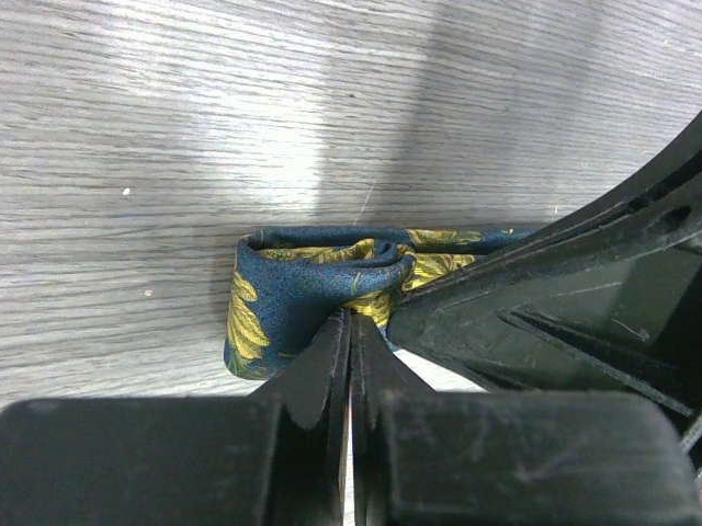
How much is the distance from the point at column 249, row 305 to the small starting coil at column 298, row 285? Straight line: 0.015 meters.
Can you tell how far the small starting coil at column 298, row 285 is from the camera? That's 0.129 meters.
Does the camera see the point at column 546, row 270 from a shorter distance than the point at column 517, row 135? yep
how far away is the point at column 249, row 305 from the camera in this shot Roughly 0.132 meters.
Does the point at column 191, row 379 appear deeper in the image than the point at column 190, row 208? yep
Where along the depth axis is the point at column 167, row 329, counting from the camera? 0.143 meters.
what depth is the point at column 65, row 377 at 0.133 meters.
